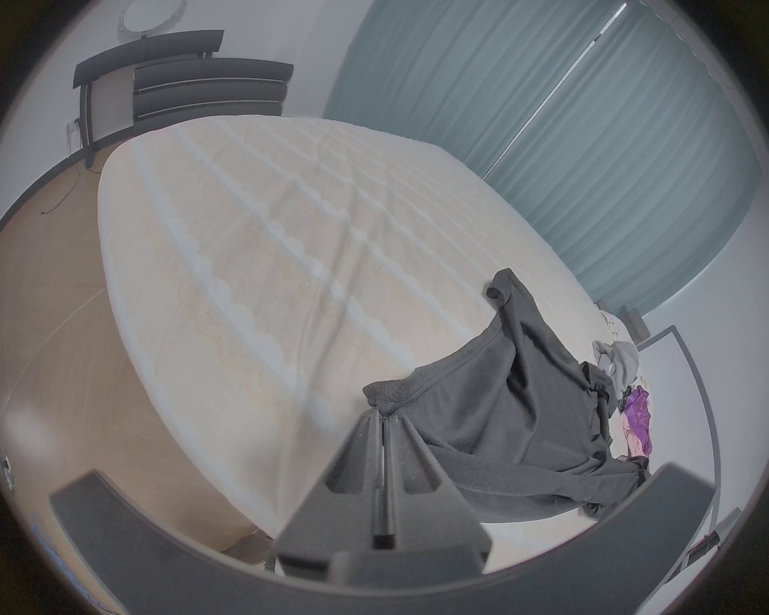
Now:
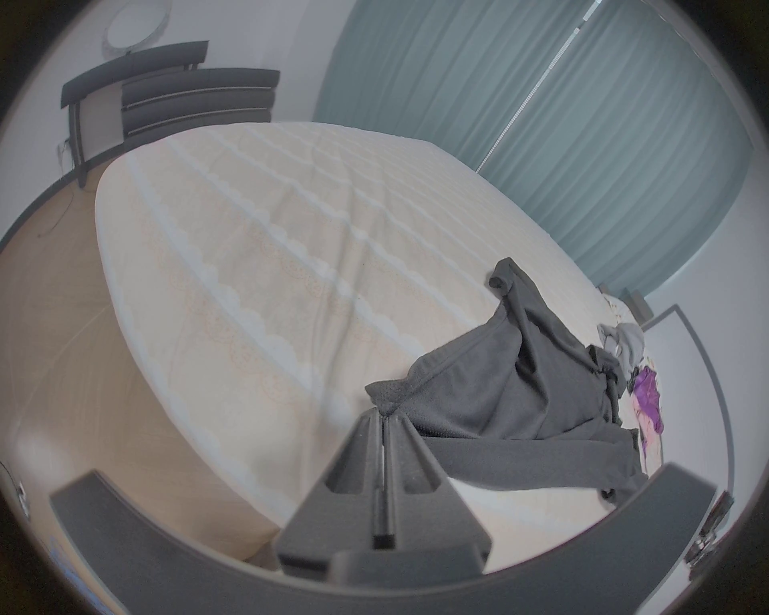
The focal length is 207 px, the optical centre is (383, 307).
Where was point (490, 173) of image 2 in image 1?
[497, 182]
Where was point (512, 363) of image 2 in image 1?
[504, 377]
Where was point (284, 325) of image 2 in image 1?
[274, 323]
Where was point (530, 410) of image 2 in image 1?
[519, 426]
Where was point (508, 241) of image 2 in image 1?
[509, 251]
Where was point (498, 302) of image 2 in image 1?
[494, 312]
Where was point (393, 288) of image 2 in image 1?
[387, 292]
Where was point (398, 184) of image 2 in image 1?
[402, 187]
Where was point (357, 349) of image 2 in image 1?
[345, 352]
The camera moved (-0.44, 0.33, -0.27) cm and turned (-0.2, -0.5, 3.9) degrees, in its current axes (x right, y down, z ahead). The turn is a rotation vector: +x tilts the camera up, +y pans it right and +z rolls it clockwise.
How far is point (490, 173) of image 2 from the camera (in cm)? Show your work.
Match in image 1: (497, 182)
Lens distortion: too large to triangulate
Estimated depth ≈ 119.5 cm
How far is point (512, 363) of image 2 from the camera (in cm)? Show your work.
Match in image 1: (504, 377)
Lens distortion: too large to triangulate
Estimated depth ≈ 18.6 cm
